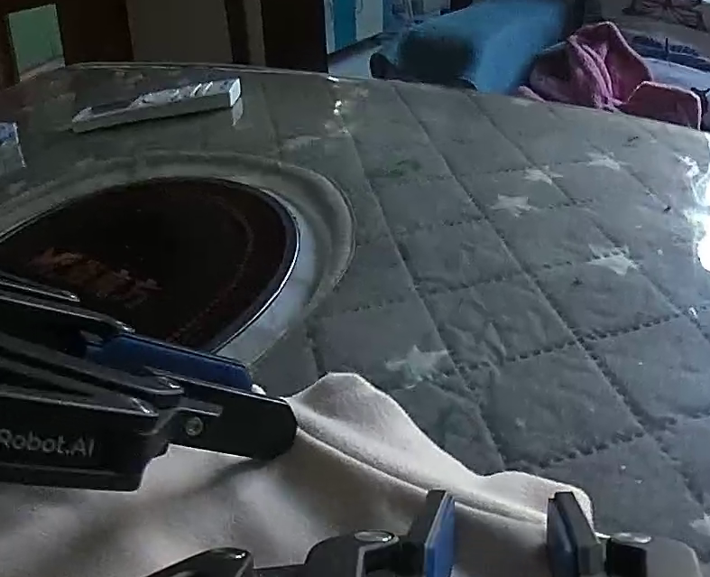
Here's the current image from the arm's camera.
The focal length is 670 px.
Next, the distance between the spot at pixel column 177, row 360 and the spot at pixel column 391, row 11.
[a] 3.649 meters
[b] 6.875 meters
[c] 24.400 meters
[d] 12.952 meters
a
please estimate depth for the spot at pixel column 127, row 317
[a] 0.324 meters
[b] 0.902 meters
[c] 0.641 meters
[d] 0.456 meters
a
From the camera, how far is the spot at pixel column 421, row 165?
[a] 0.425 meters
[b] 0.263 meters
a
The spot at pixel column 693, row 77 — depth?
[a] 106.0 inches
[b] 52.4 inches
b
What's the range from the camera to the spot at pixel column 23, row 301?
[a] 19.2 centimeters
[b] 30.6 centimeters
a
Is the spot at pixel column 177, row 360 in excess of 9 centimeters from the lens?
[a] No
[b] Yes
b
